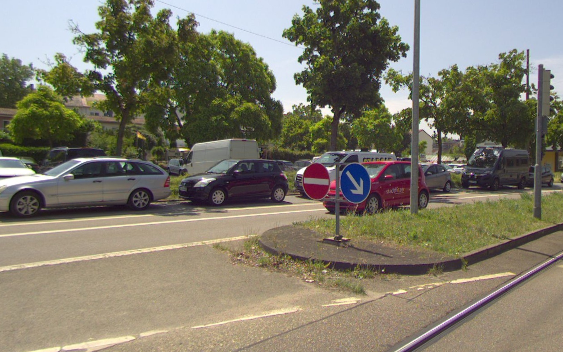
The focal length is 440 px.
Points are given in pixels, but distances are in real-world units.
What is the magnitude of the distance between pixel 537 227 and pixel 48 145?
36933 millimetres

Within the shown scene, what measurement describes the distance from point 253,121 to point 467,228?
106 ft

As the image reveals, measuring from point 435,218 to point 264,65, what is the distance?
133 feet

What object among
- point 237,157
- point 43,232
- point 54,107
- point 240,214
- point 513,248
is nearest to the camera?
point 513,248

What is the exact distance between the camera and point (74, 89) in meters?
14.7

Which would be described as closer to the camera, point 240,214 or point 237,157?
point 240,214

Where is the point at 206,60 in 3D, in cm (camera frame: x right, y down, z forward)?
(-659, -995, 4035)

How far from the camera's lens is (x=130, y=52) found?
14.3 m

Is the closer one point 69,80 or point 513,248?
point 513,248

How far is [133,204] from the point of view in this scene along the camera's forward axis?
13.0 m

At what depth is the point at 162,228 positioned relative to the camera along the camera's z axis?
933 cm

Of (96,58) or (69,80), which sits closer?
(69,80)

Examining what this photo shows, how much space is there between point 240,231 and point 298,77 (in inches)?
460

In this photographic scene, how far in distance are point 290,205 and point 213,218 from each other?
413cm

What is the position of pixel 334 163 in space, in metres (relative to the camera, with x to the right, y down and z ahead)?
(2.14, -0.48, 17.56)

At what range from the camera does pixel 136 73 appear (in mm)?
15383

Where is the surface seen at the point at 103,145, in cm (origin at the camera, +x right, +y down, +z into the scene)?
(-1993, -342, 5242)

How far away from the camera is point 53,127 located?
35.5 m

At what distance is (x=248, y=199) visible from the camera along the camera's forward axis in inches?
650

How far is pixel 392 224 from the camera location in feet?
27.7

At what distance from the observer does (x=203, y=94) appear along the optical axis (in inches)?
1583

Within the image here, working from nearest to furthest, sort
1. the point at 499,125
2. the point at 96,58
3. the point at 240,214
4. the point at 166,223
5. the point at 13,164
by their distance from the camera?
the point at 166,223
the point at 240,214
the point at 96,58
the point at 13,164
the point at 499,125

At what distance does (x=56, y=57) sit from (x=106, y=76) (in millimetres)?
1492
